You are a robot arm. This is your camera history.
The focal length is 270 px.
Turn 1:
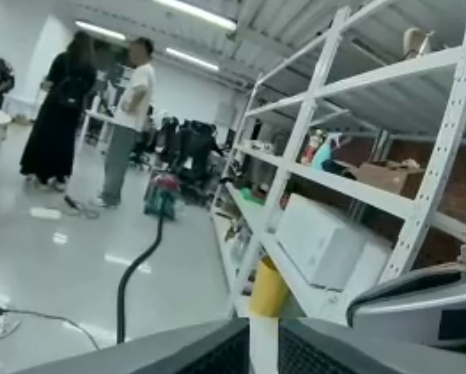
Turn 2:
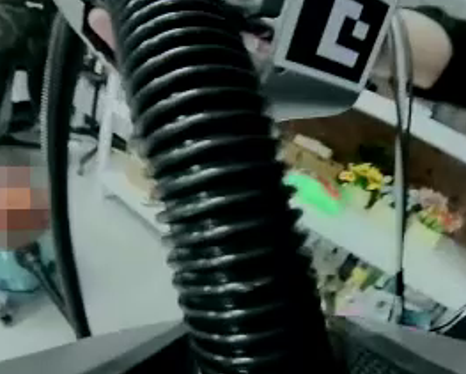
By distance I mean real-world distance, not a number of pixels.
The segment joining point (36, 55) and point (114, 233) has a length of 3.6 feet.
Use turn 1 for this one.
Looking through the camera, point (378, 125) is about 5.0 feet away.
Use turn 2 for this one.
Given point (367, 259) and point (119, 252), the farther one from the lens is point (119, 252).
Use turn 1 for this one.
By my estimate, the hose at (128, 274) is 5.6 feet from the camera.
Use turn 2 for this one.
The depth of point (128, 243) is 4.5 feet.
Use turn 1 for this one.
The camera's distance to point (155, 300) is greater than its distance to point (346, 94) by 1.2 feet.
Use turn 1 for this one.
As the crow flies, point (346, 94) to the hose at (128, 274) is 5.6 feet.
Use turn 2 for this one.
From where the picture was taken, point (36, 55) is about 4.1 feet away.
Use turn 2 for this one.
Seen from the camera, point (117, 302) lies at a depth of 3.4 feet.
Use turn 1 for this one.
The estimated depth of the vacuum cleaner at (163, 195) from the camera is 9.7 feet.
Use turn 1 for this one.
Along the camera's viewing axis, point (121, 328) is 4.0 feet out.
